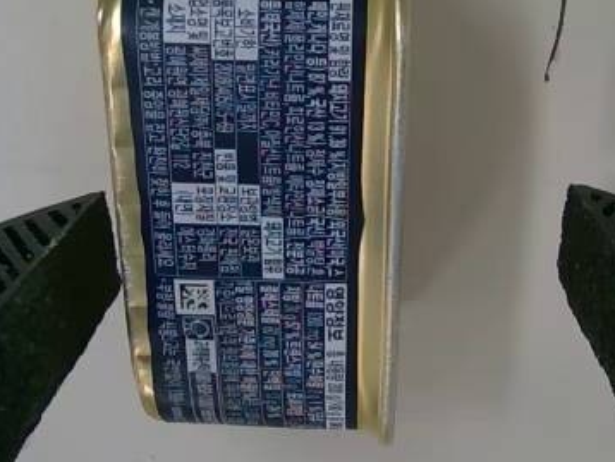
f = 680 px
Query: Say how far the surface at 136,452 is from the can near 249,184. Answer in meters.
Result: Around 0.121 meters, point to point.
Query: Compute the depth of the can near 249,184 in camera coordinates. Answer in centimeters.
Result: 11.5 centimeters or so.
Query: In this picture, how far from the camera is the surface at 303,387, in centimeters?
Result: Approximately 12.9 centimeters.
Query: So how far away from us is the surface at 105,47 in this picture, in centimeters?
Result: It's 11.3 centimeters away.
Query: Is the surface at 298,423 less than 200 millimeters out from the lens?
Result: yes
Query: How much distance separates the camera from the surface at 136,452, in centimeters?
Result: Roughly 20.4 centimeters from the viewpoint.
